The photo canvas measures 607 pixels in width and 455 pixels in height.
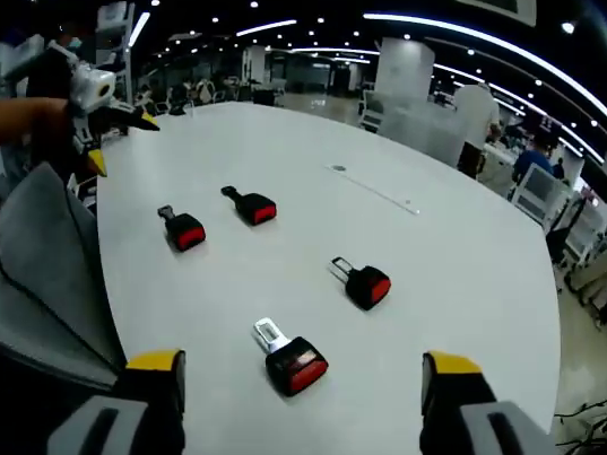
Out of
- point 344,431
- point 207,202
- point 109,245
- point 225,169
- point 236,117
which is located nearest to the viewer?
point 344,431

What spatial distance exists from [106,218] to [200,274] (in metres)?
0.26

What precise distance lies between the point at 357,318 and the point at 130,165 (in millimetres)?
657

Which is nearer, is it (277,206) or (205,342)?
(205,342)

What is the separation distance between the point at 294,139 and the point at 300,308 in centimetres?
62.3

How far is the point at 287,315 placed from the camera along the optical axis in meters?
0.27

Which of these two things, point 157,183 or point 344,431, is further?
point 157,183

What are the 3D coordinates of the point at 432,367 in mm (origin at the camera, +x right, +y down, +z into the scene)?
(47, 48, 65)

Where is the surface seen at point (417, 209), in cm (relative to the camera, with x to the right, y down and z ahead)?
(27.0, -4.7, 52.1)

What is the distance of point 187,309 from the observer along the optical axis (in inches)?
9.68

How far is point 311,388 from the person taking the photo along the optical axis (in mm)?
201

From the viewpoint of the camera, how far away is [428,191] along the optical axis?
0.62m

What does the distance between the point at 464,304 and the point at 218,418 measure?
15.21 inches

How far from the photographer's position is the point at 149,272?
0.28 m

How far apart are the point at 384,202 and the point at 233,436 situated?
50.3 cm

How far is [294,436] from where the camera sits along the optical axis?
15.8 cm

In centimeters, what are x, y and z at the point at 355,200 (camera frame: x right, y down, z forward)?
(10.9, -5.8, 49.5)

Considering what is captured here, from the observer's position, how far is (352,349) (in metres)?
0.24

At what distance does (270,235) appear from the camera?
370mm

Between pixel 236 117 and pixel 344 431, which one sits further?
pixel 236 117

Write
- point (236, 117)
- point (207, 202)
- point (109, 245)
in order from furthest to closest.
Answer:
1. point (236, 117)
2. point (207, 202)
3. point (109, 245)

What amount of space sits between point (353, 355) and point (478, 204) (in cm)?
72.6

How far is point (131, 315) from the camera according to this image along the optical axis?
22.0 cm
